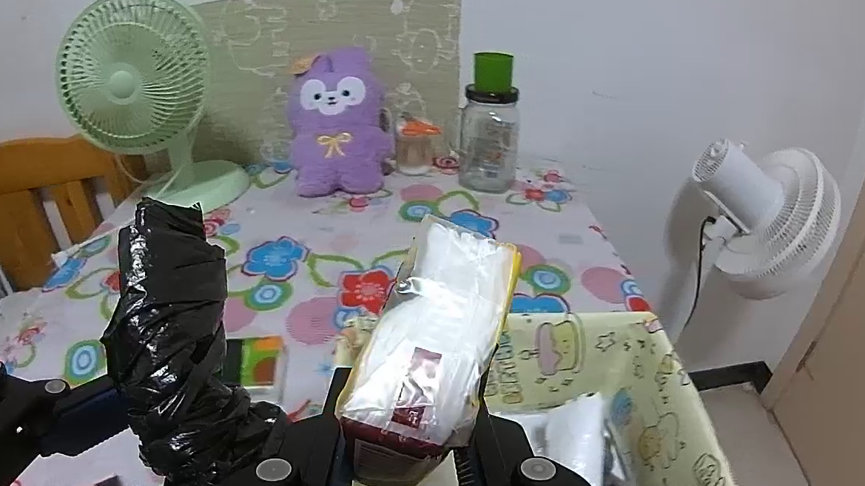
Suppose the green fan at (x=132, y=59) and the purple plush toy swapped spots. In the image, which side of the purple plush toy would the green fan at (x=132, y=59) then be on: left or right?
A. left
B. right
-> B.
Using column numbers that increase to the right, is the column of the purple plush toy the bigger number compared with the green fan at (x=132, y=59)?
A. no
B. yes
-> B.
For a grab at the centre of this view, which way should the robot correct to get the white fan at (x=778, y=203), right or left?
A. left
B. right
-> B.
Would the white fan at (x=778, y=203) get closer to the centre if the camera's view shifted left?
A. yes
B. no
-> B.
